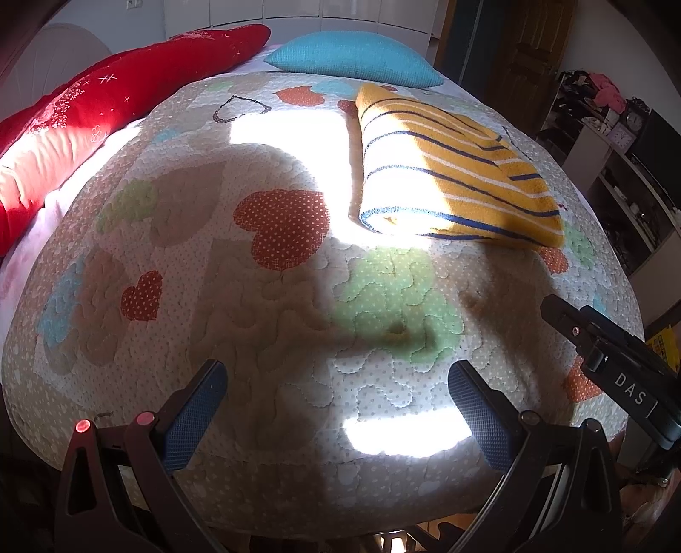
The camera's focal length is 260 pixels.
### Could you estimate how far the point at (478, 198) is from the camera? Answer in inches.
around 7.3 inches

### Order the point at (164, 353) and the point at (290, 193) by distance to the camera: which is closest?
the point at (164, 353)

### From the quilted bed at (297, 297), how far is the point at (523, 200)? Answer in inches.
around 9.2 inches

### Need the closer of the quilted bed at (297, 297) and the point at (523, 200) to the camera.
the quilted bed at (297, 297)

### How far apart are the point at (402, 301) and the point at (290, 193) in real space, point to point? Answer in inches.
around 5.4 inches

### Which one is closer to the lens, the point at (485, 481) or the point at (130, 153), in this image?
the point at (485, 481)

